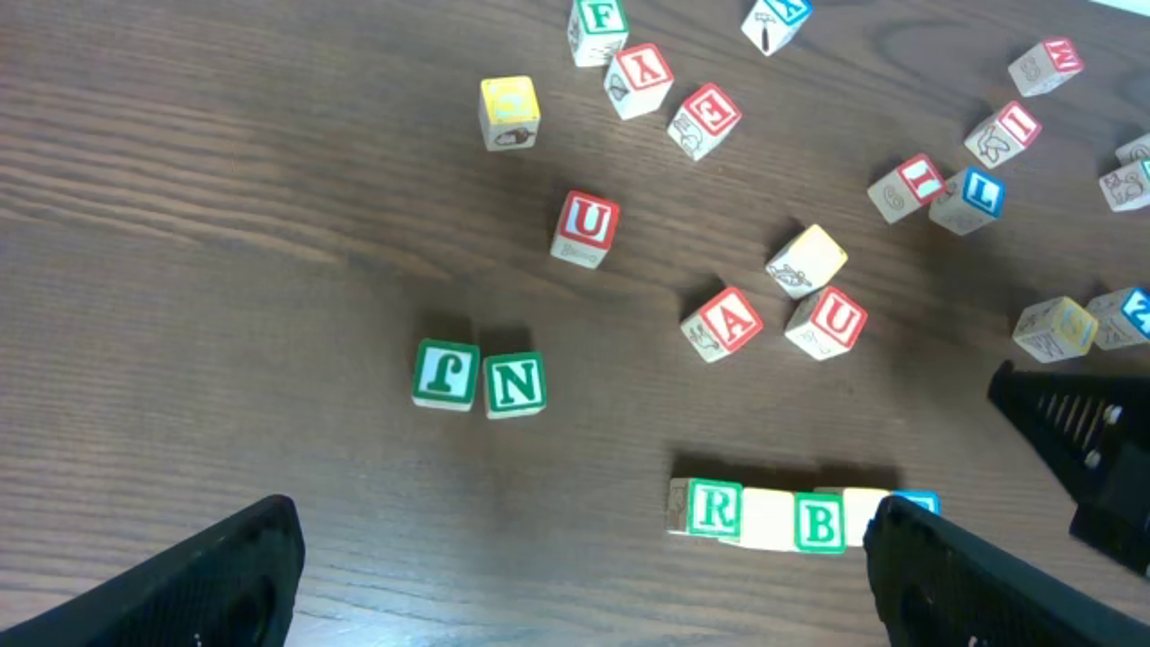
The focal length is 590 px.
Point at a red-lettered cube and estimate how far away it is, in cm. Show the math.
Position in the image: (725, 324)
Edges: (696, 346), (750, 305)
Apparent span = √((750 - 696)² + (346 - 305)²) = 68 px
True span ≈ 3.9 cm
Distance = focal length · true span / apparent span = 590 · 3.9 / 68 = 33.8 cm
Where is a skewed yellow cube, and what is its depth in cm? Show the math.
Position in the image: (509, 105)
Edges: (507, 77), (512, 147)
Apparent span = √((512 - 507)² + (147 - 77)²) = 70 px
True span ≈ 4.0 cm
Distance = focal length · true span / apparent span = 590 · 4.0 / 70 = 33.7 cm
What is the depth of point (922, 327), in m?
0.394
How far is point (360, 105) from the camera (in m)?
0.353
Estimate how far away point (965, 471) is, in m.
0.372
